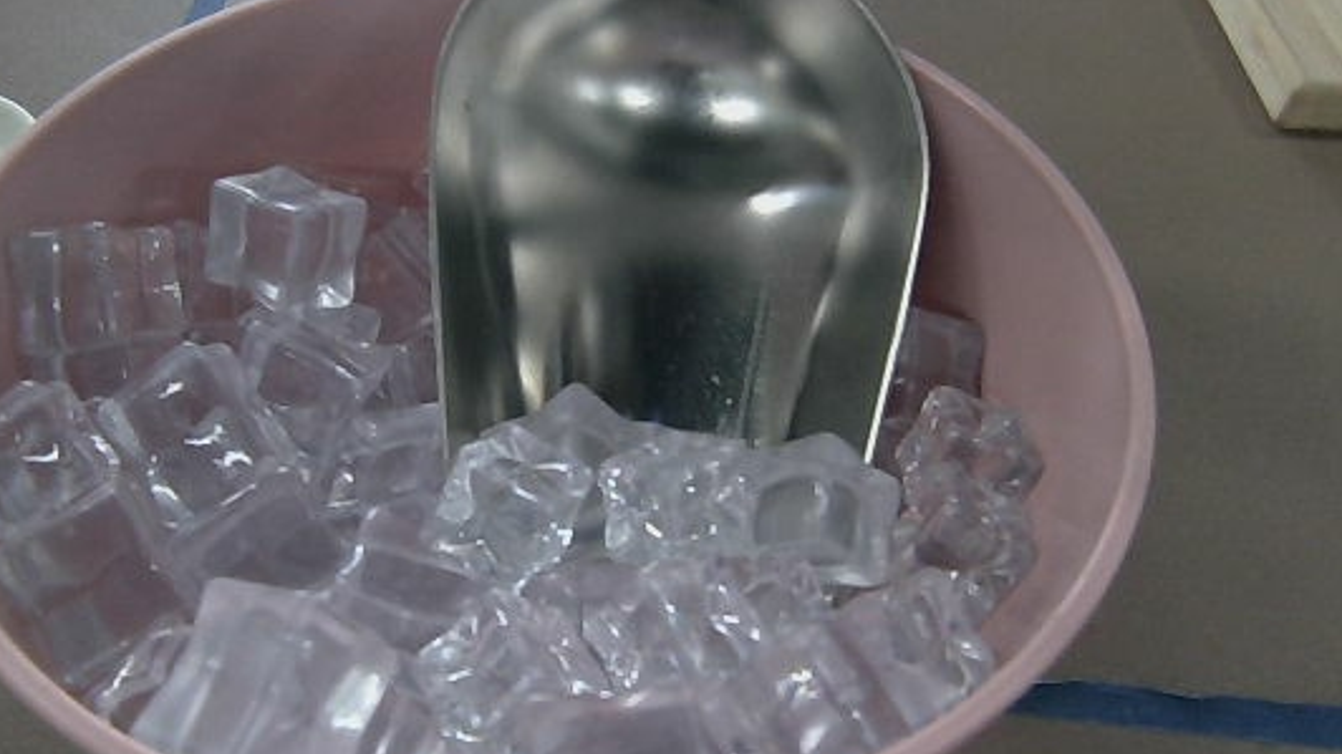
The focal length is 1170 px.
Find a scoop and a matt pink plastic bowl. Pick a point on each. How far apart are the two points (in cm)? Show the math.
Scoop: at (682, 162), depth: about 23.0 cm
Matt pink plastic bowl: at (311, 76), depth: about 25.7 cm
Gap across the image: about 8.2 cm
Depth gap = 25.7 - 23.0 = 2.7 cm
Distance = sqrt(gap across the image^2 + depth gap^2) = sqrt(8.2^2 + 2.7^2) = 8.6 cm
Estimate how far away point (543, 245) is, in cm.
22.7
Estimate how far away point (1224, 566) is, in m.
0.280
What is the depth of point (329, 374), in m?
0.228
